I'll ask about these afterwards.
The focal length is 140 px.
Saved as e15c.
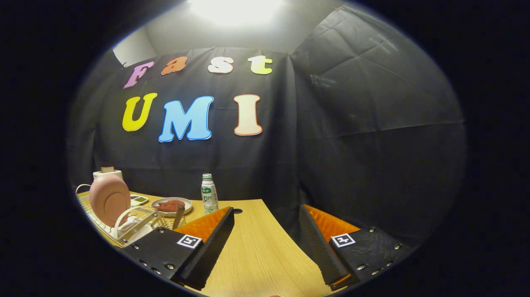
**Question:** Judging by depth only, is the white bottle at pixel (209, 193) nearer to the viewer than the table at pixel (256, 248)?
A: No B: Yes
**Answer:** A

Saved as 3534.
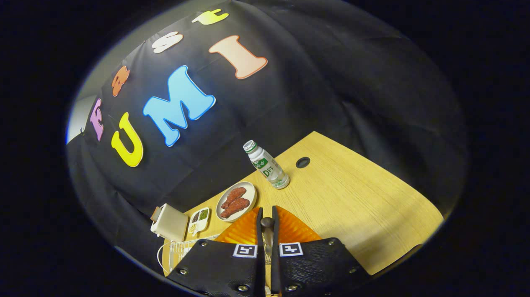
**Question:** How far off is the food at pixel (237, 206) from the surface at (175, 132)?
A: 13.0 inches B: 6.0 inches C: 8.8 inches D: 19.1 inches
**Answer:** D

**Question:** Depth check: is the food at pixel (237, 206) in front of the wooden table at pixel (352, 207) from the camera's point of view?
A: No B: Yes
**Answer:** A

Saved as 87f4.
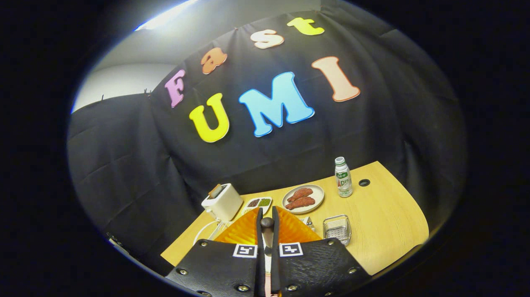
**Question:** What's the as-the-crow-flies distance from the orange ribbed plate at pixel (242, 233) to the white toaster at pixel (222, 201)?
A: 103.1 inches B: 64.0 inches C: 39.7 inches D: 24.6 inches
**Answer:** D

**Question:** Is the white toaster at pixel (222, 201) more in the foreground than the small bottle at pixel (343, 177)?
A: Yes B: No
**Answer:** B

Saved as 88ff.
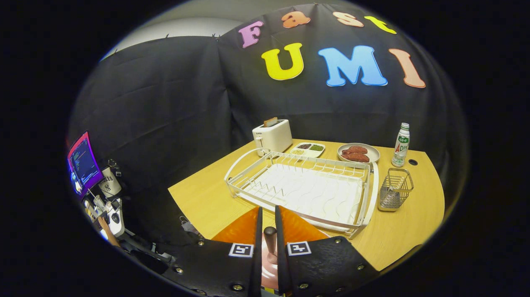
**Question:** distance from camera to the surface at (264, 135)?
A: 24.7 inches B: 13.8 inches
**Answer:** A

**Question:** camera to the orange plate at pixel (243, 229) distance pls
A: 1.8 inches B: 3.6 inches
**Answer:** B

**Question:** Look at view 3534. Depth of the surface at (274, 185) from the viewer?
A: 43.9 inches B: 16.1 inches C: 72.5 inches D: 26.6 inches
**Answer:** B

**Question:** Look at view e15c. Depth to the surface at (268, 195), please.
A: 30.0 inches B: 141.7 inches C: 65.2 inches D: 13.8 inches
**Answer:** A

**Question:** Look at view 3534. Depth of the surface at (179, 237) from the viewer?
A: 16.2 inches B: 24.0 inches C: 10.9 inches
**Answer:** A

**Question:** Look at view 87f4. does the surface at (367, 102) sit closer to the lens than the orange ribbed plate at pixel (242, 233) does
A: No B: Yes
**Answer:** A

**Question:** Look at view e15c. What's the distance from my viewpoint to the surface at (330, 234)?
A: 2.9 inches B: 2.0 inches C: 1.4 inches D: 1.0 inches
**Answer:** A

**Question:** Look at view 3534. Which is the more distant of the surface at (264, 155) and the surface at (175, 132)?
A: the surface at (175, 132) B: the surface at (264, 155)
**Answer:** A

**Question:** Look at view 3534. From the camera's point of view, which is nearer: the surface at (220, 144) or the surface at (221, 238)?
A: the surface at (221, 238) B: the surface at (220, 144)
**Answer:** A

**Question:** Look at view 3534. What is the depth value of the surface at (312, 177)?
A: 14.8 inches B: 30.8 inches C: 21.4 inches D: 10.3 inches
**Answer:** A

